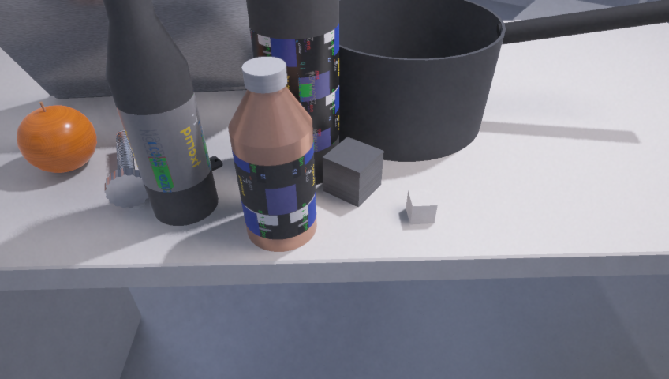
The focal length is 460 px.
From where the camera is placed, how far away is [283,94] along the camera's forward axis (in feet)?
1.056

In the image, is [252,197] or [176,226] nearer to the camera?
[252,197]

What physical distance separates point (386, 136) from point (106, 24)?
0.314m

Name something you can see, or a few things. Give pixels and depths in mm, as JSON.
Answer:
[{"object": "cube", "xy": [421, 206], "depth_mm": 400}, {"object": "pot", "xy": [439, 89], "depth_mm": 432}, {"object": "bottle", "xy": [274, 159], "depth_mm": 328}, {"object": "block", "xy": [353, 171], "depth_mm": 410}]

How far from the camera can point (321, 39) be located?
0.367 meters

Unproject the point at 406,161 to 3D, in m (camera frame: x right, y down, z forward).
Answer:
(0.077, -0.030, 0.486)

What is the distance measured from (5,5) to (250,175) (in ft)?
1.051

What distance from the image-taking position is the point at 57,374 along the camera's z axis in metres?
0.927

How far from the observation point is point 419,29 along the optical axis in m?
0.585

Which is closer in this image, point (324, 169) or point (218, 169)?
point (324, 169)

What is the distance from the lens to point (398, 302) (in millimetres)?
1376

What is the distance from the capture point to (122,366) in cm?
121.7

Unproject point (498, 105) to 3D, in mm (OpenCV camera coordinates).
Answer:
(206, -105, 576)

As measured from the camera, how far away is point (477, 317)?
1334 mm

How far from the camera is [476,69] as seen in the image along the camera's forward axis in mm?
436

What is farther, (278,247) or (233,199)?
(233,199)

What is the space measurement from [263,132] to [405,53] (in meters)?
0.351

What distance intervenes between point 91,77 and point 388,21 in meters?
0.375
